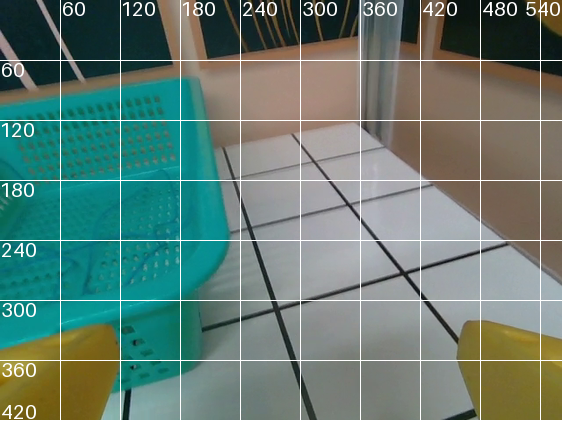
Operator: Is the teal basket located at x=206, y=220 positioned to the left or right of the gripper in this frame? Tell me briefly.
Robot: Pretty sure it's left.
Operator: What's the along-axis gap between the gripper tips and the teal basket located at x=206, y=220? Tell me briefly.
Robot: Still 7.0 centimetres.
